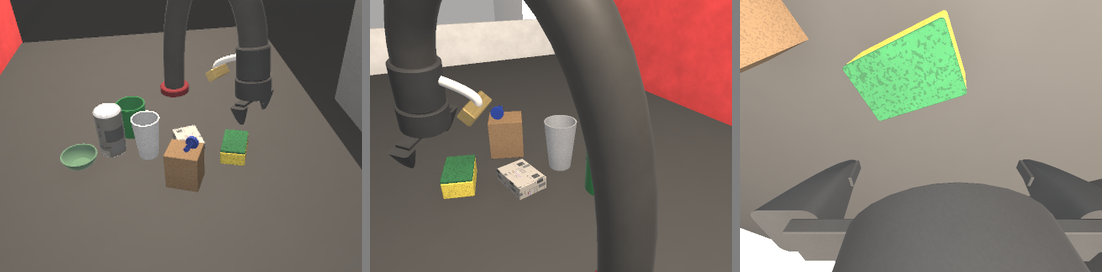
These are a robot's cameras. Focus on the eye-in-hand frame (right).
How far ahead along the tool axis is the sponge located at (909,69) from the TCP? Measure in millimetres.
57 millimetres forward.
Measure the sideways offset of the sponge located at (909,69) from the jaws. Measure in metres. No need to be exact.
Best guess: 0.02 metres left.
